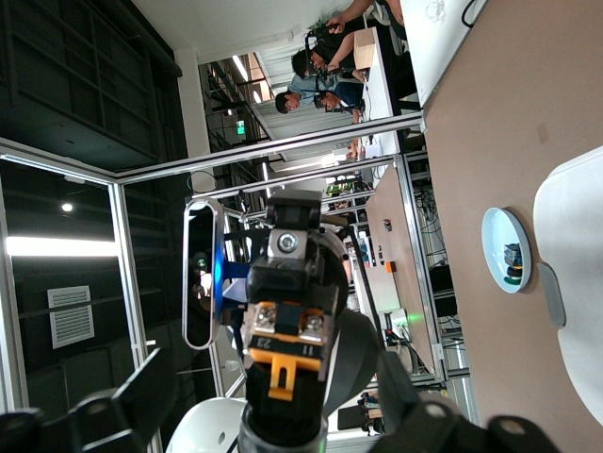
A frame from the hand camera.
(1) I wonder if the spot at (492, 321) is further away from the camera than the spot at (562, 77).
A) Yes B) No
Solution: A
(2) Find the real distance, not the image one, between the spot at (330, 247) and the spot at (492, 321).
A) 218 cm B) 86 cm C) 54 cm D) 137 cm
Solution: B
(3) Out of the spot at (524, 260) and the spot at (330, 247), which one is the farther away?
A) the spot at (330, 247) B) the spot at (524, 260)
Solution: B
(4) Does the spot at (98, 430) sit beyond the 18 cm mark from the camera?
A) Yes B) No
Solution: B
